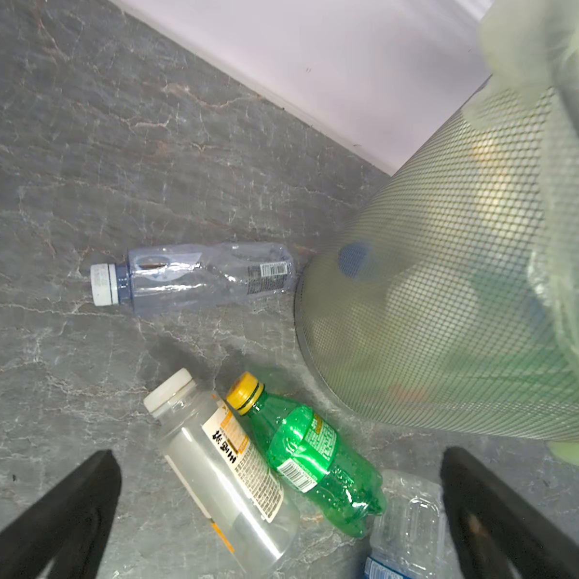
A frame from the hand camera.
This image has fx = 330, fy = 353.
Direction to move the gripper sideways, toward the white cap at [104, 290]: left.
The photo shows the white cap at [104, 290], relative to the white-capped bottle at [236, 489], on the left.
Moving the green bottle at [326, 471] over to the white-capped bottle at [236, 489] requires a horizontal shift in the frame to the left.
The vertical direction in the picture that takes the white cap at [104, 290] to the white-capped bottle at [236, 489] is down.
